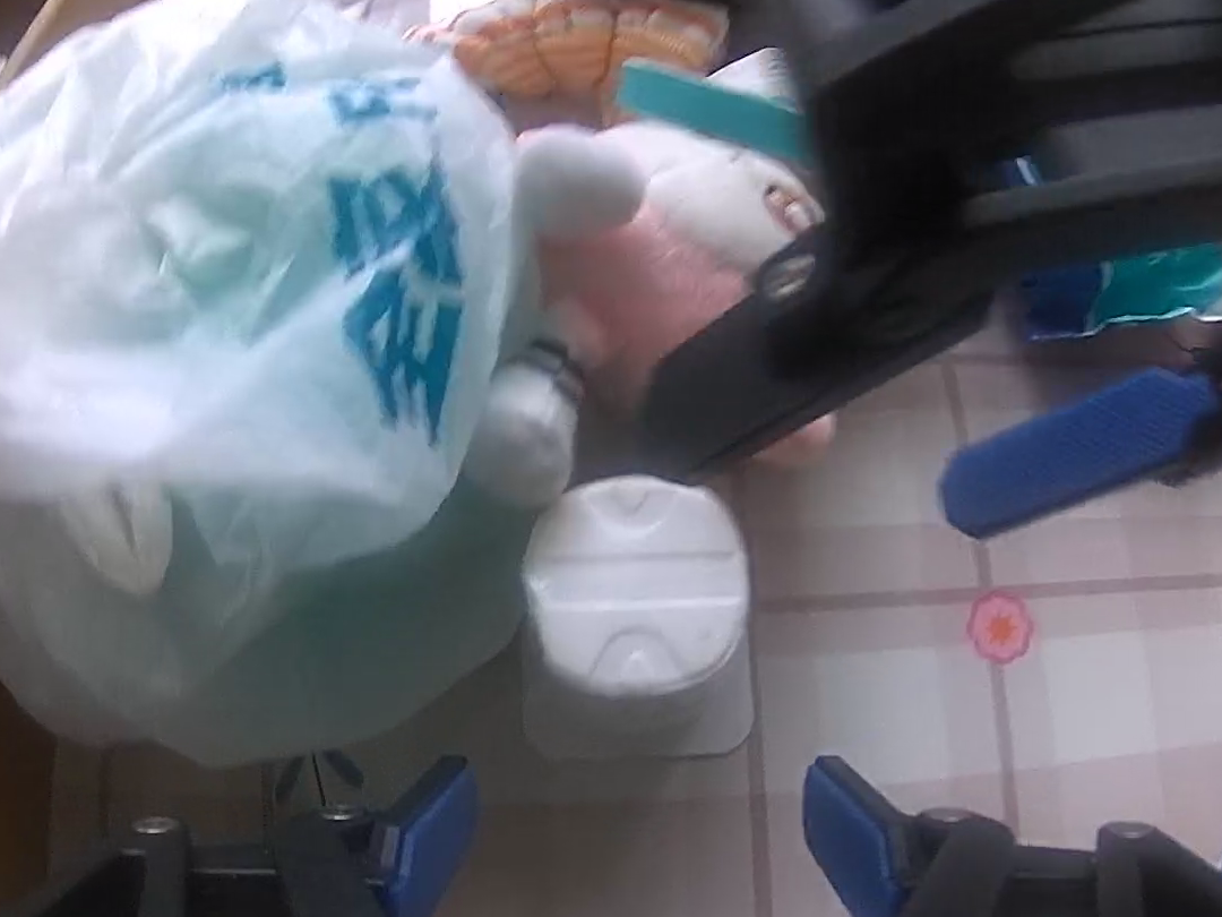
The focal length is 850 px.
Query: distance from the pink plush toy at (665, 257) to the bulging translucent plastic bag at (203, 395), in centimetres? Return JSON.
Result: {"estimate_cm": 10.5}
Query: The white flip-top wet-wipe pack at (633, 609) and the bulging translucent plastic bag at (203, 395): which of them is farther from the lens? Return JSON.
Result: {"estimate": "white flip-top wet-wipe pack"}
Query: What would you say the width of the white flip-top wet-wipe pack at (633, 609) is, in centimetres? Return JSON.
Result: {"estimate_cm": 4.6}
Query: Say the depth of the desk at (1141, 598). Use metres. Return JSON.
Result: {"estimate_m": 0.232}
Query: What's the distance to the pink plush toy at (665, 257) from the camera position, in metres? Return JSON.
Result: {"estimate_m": 0.176}
